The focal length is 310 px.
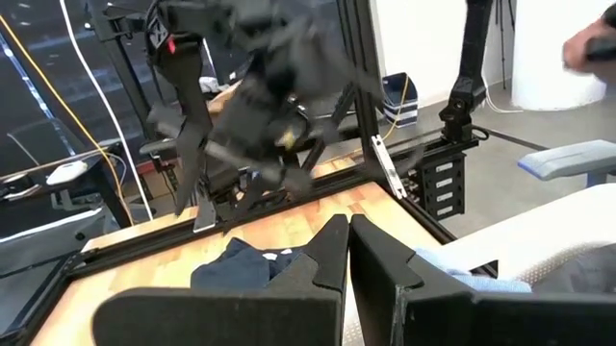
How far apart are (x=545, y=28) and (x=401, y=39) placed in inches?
47.77

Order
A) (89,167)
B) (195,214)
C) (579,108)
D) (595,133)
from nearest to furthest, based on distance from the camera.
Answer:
1. (195,214)
2. (89,167)
3. (595,133)
4. (579,108)

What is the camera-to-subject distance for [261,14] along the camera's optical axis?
311mm

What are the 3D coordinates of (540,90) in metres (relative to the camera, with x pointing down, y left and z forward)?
(-0.793, -2.122, 2.851)

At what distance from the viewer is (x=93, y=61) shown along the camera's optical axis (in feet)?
8.369

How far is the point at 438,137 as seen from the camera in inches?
32.89

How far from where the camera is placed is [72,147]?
275.2 cm

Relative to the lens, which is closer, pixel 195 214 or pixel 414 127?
pixel 195 214

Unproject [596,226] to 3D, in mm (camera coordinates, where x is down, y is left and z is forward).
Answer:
(35, -197, 213)

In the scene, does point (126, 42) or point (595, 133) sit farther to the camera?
point (595, 133)

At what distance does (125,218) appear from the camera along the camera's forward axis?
2192 millimetres

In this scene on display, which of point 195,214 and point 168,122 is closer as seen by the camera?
point 168,122

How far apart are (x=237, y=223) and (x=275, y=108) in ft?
1.564

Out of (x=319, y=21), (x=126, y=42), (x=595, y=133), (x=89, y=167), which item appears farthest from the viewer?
(x=595, y=133)

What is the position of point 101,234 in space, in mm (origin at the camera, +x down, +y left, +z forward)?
(500, 1786, 2634)

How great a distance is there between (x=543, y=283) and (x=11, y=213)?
12.444 feet

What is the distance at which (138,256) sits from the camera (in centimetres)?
69.0

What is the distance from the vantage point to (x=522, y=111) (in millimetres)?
2995

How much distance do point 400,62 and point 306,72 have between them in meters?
3.366

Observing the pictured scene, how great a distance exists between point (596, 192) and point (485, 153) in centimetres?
254.0

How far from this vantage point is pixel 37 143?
8.290 ft

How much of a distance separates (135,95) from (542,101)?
3.343 m

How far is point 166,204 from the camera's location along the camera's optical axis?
282.1 centimetres
